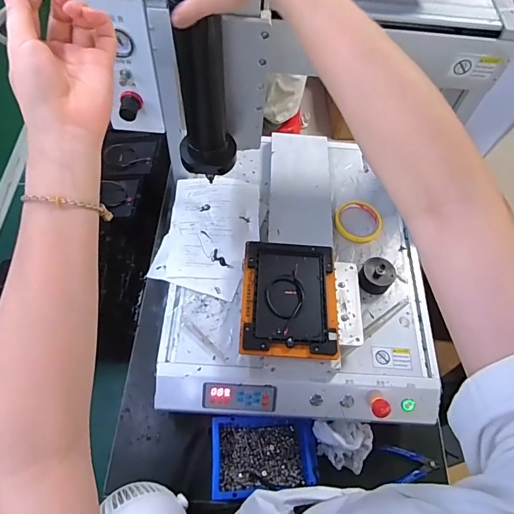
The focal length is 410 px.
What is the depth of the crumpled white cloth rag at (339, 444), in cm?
69.6
